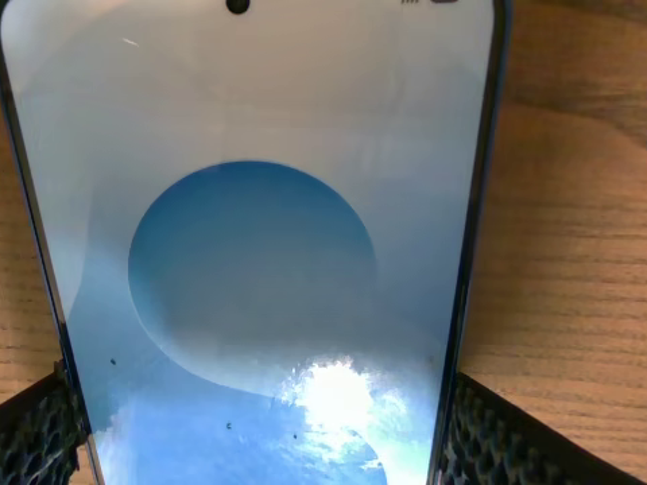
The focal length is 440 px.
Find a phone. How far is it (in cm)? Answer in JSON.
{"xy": [252, 135], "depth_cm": 6.9}
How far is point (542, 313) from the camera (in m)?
0.087
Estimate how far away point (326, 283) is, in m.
0.077
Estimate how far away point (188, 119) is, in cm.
6.8
